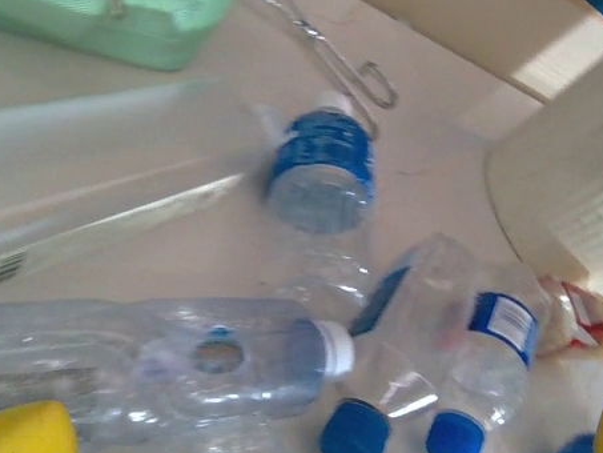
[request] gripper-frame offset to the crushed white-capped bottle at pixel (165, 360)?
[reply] left by 6.0 centimeters, down by 5.3 centimeters and forward by 8.2 centimeters
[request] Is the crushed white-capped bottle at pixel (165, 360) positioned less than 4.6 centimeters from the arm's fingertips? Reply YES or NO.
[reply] NO
